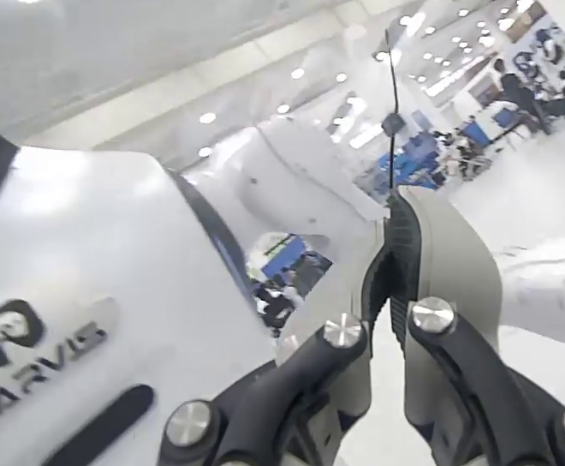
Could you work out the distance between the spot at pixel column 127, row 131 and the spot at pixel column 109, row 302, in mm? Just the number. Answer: 4900
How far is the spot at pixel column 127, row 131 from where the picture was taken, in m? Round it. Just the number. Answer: 4.79
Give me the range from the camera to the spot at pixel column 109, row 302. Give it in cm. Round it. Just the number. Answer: 27
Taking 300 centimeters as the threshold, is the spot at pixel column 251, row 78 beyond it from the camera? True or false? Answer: true
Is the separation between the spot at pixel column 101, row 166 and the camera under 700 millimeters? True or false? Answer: true
